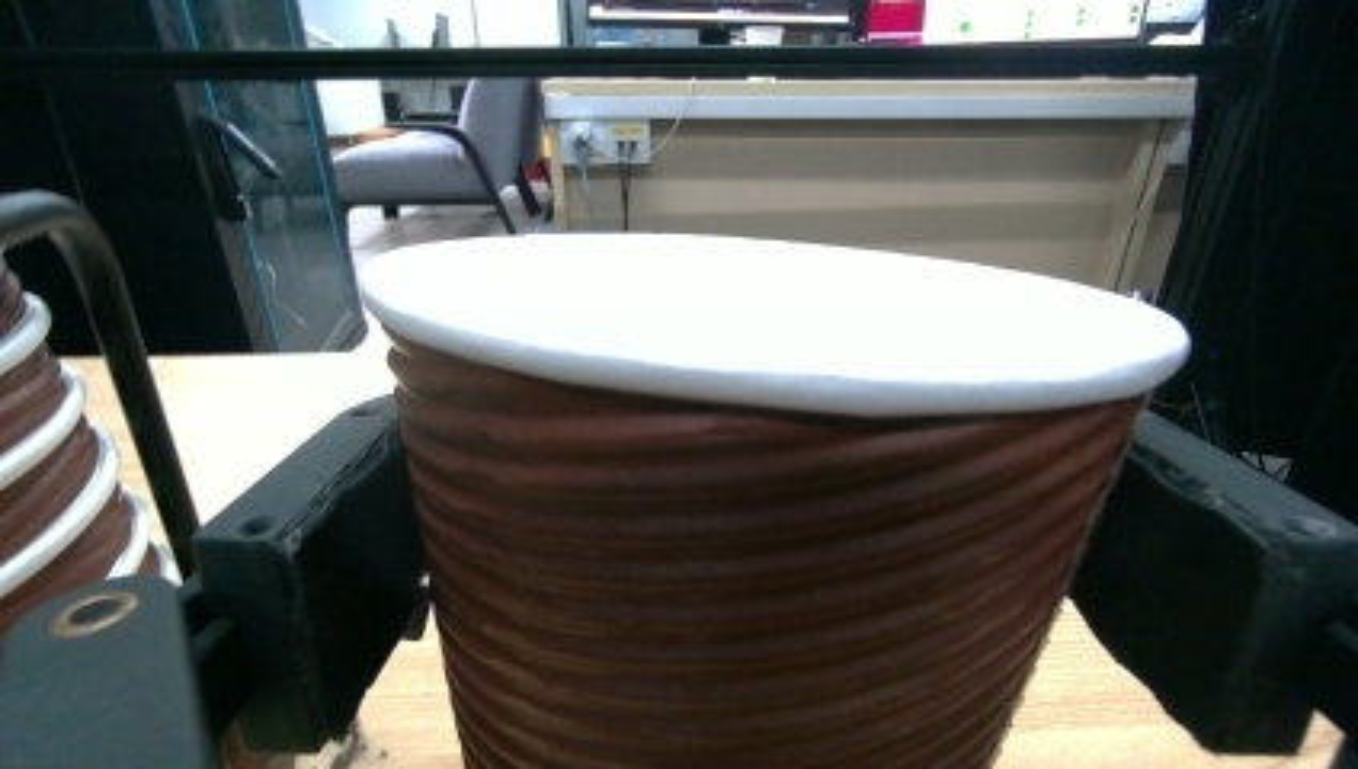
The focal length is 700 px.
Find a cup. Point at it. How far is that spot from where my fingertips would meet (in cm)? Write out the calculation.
Where the fingertips would meet: pixel (731, 437), depth ≈ 11.2 cm
Cup: pixel (754, 530), depth ≈ 5.3 cm
Ahead = object depth − fingertip depth = 5.3 − 11.2 = -5.9 cm
Right of the fingertips ≈ -0.3 cm
Down from the fingertips ≈ 0.3 cm
Distance = √(ahead² + right² + down²) = √((-5.9)² + (-0.3)² + 0.3²) = 5.9 cm
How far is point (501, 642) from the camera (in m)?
0.066
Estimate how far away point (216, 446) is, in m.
0.291
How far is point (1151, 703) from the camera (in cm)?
17.4
